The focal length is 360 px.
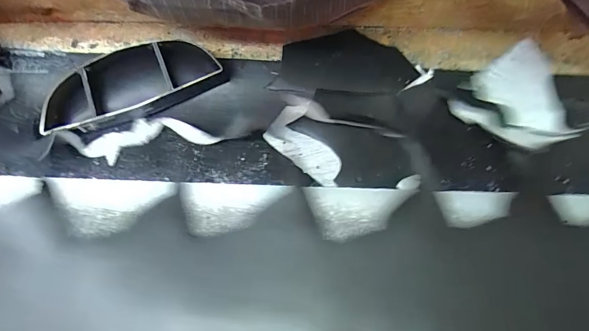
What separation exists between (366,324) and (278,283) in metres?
0.078

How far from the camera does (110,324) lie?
11.20 inches

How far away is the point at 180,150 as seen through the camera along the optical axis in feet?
1.222

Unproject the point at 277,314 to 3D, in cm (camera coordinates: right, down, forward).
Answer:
(-1.4, 12.0, 29.1)

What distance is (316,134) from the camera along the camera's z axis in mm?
374

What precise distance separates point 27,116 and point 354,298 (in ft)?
1.223

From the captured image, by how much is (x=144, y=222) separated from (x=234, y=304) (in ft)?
0.344

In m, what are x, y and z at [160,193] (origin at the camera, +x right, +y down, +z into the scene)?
(-0.119, 0.024, 0.320)

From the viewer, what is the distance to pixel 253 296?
0.297 m

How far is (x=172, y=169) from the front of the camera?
14.45 inches

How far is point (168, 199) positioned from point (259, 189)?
79mm

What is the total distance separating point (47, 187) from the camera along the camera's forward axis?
31.0cm

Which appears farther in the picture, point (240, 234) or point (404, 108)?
point (404, 108)

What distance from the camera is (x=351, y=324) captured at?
28.8 centimetres

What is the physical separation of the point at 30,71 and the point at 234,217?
0.276 meters

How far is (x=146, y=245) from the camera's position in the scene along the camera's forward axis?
307mm

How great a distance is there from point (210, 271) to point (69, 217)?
0.133 metres

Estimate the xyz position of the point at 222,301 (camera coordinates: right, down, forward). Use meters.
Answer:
(-0.058, 0.111, 0.294)

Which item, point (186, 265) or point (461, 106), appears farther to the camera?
point (461, 106)

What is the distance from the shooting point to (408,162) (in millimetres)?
353

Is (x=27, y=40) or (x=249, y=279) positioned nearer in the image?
(x=249, y=279)
